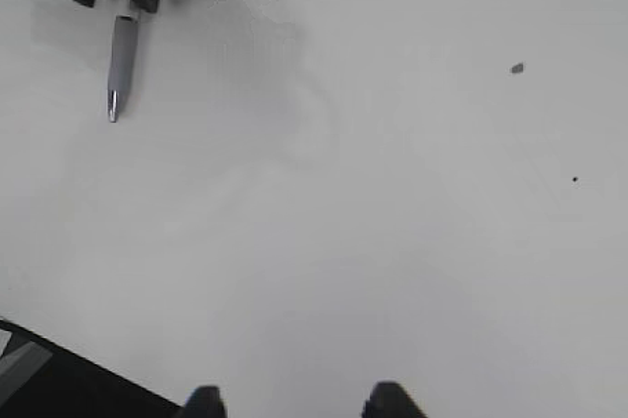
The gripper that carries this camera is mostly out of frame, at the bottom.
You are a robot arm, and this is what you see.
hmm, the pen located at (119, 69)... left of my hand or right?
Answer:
left
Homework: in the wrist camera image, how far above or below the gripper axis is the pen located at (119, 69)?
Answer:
up by 1.6 centimeters
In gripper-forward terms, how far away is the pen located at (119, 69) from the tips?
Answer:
about 27.9 centimeters
